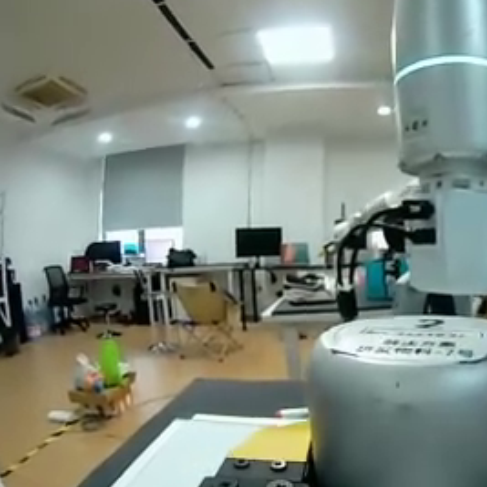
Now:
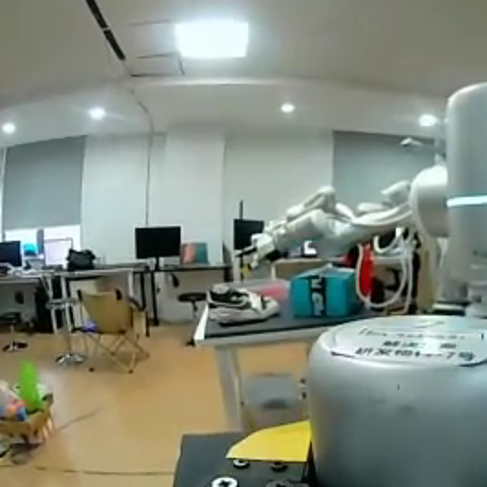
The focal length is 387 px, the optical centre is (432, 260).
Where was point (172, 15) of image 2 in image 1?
[251, 24]
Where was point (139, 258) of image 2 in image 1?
[239, 256]
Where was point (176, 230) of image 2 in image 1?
[276, 231]
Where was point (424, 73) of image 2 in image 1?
out of view
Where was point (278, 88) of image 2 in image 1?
[371, 91]
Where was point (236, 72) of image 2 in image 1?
[326, 76]
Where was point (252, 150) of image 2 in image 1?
[352, 154]
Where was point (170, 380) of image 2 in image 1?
[258, 369]
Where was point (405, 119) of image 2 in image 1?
out of view
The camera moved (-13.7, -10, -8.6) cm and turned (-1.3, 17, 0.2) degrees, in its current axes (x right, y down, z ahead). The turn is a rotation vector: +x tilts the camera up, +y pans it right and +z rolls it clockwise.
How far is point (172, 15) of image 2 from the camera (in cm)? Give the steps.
In image 1: (251, 24)
Lens distortion: too large to triangulate
Estimated depth ≈ 184.9 cm
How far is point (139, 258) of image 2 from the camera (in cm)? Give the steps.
In image 1: (239, 256)
Lens distortion: too large to triangulate
Estimated depth ≈ 343.9 cm
